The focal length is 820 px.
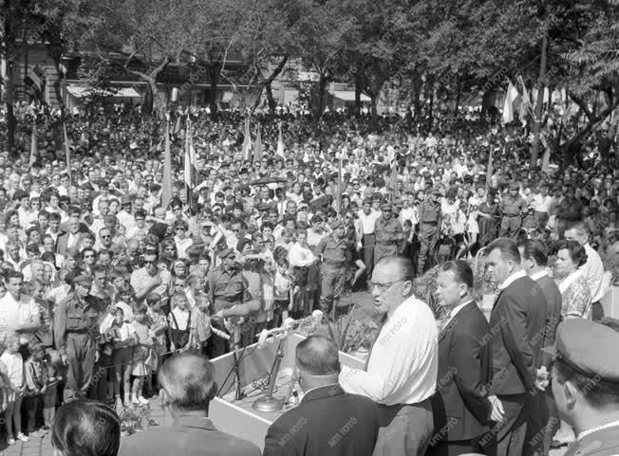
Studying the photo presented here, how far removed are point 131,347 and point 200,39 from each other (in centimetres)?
3066

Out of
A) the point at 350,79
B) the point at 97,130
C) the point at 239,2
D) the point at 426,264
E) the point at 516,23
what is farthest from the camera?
the point at 350,79

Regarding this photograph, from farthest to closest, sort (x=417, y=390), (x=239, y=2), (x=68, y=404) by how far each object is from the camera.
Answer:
1. (x=239, y=2)
2. (x=417, y=390)
3. (x=68, y=404)

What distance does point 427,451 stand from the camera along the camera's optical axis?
15.3ft

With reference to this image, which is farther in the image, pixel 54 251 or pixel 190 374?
pixel 54 251

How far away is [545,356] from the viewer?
6.16m

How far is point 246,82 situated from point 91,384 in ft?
141

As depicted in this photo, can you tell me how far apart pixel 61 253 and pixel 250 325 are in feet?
8.85

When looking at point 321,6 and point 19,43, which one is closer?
point 19,43

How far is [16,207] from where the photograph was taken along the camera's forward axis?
12.1m

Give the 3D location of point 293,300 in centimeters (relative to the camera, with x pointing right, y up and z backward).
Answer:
(-20, -95, -1066)

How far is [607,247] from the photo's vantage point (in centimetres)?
1095

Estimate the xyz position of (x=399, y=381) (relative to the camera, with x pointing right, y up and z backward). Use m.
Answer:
(0.44, -0.75, -4.02)

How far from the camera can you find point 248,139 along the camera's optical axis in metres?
21.3

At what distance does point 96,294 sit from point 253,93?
38995 mm

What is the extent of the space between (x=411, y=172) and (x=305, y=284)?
33.3 feet

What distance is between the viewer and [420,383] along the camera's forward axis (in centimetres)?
414

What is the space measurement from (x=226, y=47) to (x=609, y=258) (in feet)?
98.8

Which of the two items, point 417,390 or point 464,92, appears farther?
point 464,92

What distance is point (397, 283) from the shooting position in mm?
4262

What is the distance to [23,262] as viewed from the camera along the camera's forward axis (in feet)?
28.7

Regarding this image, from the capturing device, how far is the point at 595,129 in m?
26.1

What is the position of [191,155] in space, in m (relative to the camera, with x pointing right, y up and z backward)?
(-2.20, 1.36, -15.28)
